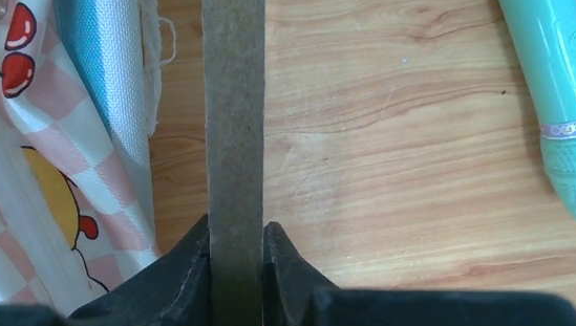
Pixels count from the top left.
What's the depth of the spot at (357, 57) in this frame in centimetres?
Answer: 26.2 centimeters
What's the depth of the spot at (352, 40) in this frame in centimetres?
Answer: 25.8 centimeters
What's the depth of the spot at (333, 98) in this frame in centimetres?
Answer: 26.7 centimeters
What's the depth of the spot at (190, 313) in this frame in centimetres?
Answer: 8.0 centimeters
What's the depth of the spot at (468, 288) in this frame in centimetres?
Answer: 31.8 centimeters
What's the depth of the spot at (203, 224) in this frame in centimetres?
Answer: 13.9 centimeters
